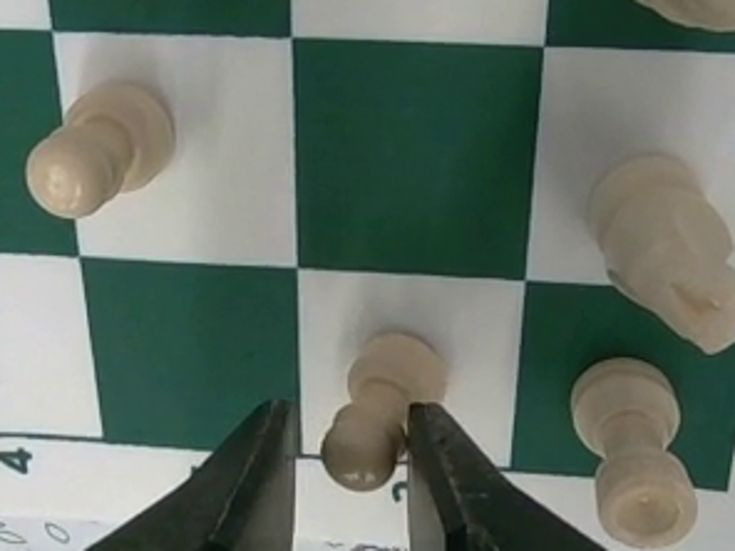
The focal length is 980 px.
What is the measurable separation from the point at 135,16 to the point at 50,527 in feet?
0.335

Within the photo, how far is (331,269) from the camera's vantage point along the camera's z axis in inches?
6.30

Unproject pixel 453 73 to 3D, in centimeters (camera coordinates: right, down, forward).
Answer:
(1.3, -3.0, 14.5)

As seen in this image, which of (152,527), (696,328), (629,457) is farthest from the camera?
(629,457)

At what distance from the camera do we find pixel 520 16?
0.141 meters

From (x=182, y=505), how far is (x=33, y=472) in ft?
0.304

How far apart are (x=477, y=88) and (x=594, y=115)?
0.059 feet

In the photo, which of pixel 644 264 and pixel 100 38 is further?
pixel 100 38

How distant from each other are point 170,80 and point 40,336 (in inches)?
2.08

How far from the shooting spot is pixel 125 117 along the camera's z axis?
5.66 inches

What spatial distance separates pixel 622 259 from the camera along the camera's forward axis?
0.130 meters

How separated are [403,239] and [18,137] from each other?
64mm

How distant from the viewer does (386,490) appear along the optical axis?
177 mm

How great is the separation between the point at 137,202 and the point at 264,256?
2.2 centimetres

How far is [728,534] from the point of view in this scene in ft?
0.570

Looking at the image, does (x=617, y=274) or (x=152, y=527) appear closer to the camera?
(x=152, y=527)

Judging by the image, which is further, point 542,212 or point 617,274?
point 542,212

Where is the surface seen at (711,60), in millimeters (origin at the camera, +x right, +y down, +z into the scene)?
(50, -31, 141)

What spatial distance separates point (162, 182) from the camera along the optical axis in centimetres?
15.7

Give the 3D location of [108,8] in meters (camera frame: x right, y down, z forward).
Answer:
(-0.039, -0.040, 0.146)

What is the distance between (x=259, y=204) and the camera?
0.157m

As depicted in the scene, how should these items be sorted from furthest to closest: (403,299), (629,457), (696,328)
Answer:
(403,299) > (629,457) > (696,328)

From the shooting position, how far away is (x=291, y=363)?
168 mm
